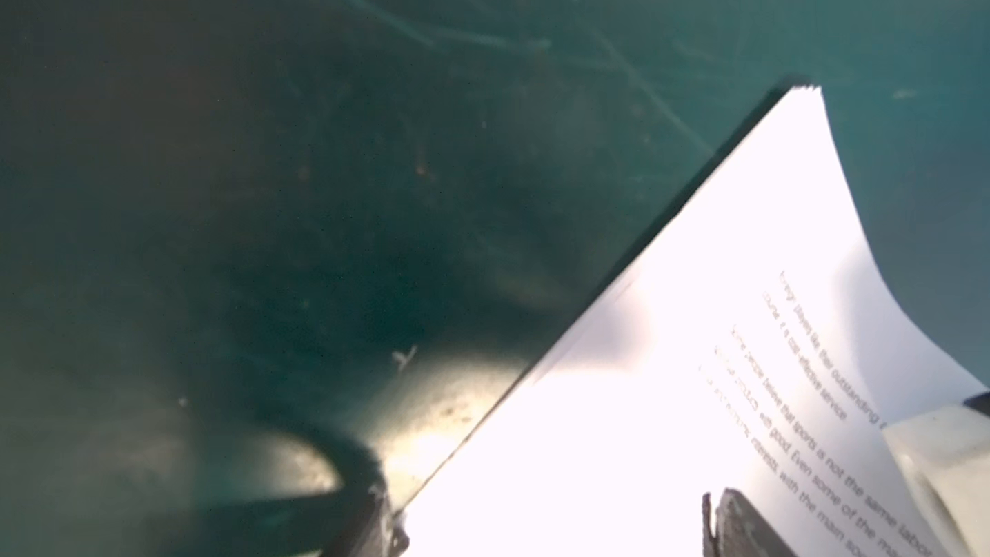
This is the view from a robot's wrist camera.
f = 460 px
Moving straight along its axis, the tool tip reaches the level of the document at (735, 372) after 3.5 cm.
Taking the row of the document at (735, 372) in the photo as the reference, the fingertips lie below it.
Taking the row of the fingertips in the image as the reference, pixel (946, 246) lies above it.
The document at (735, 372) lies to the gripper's right.
